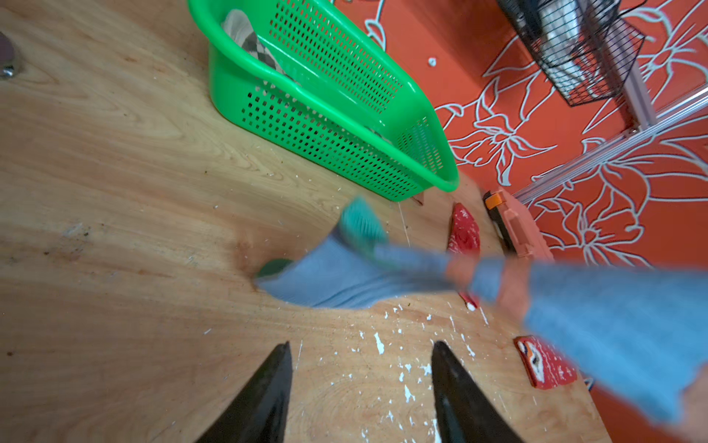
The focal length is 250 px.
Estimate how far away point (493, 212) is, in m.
0.689
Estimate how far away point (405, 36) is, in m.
0.502
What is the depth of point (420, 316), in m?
0.323
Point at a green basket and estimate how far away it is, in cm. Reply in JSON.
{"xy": [360, 111], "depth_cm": 47.9}
